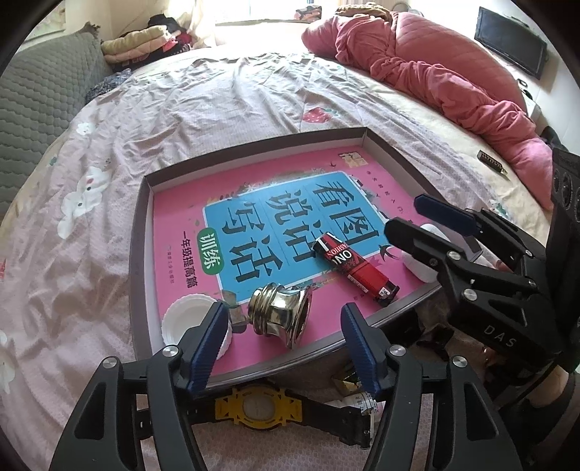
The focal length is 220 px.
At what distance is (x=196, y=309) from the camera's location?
0.474ft

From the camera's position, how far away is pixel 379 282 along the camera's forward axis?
0.16 m

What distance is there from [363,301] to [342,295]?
0.70 inches

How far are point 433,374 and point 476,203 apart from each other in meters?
0.32

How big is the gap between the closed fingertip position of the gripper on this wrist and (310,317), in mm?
40

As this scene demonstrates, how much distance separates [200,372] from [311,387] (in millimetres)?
102

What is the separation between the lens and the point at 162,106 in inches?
14.79

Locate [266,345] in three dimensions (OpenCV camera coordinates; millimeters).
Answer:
(-14, 70, 150)

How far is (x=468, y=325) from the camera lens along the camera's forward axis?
0.08 m

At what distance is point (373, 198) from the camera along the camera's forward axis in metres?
0.23

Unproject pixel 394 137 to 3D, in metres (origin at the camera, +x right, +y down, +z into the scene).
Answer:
(0.191, -0.196, 0.329)

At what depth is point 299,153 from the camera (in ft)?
0.89

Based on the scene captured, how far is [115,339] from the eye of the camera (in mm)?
144

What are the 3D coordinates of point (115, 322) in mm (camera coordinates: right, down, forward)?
(-157, 68, 154)

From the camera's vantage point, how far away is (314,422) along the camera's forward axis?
4.30 inches

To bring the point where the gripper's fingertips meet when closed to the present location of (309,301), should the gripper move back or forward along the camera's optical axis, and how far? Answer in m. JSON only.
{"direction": "forward", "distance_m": 0.020}

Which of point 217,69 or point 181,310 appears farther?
point 217,69

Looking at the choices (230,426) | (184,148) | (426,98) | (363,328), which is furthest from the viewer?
(426,98)

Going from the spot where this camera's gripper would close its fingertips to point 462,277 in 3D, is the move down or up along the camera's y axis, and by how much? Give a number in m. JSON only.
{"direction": "up", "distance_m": 0.020}

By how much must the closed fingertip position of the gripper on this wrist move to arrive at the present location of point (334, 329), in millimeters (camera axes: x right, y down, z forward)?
(36, 26, 27)

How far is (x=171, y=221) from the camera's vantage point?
21.0 centimetres

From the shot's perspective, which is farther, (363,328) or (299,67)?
(299,67)

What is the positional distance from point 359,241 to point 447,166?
0.25 metres

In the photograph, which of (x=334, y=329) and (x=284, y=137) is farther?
(x=284, y=137)

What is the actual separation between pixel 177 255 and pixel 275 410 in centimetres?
15.4

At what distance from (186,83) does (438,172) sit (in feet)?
2.10

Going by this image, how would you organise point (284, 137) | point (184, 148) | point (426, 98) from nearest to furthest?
point (284, 137) → point (184, 148) → point (426, 98)
